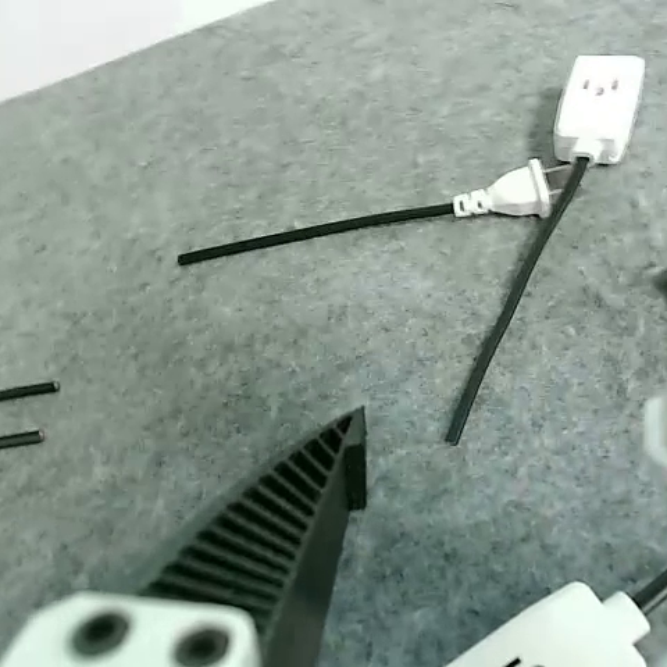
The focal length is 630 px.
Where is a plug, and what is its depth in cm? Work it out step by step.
Location: (603, 91)
Edges: (561, 100), (636, 115)
Apparent span = sqrt((636 - 561)**2 + (115 - 100)**2) = 76 px
Real span ~ 3.1 cm
Distance from the camera = focal length * real span / apparent span = 630 * 3.1 / 76 = 25.7 cm
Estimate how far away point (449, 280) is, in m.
0.245
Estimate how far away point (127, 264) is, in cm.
29.1
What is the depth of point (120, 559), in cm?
21.4
